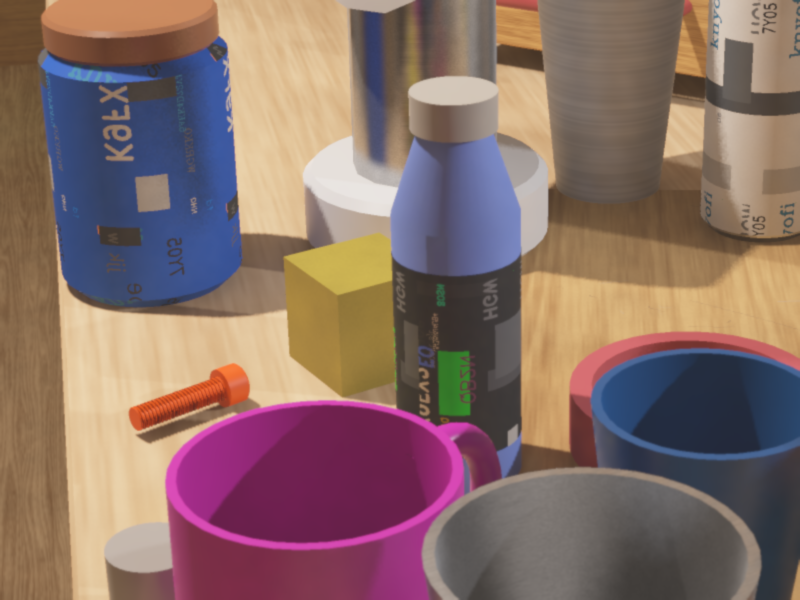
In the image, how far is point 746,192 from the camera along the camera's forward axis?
868 mm

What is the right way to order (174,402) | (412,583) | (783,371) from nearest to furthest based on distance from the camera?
(412,583)
(783,371)
(174,402)

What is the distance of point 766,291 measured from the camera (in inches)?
32.75

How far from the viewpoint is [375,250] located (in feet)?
2.554

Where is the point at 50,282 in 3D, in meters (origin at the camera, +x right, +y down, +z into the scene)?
(-0.489, -0.024, 2.703)

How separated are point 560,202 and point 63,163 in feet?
0.809

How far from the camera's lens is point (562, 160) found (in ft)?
3.054

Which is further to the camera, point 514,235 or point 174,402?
point 174,402

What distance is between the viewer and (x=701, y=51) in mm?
1047

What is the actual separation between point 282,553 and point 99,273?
13.86 inches

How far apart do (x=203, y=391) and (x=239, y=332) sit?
2.97 inches

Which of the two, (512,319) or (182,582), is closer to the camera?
(182,582)

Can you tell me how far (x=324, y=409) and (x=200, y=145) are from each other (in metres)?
0.267

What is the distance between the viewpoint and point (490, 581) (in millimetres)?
499

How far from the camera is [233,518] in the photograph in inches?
22.79

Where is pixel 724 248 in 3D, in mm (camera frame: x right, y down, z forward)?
(147, -23, 875)

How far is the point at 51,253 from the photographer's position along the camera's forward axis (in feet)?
9.174
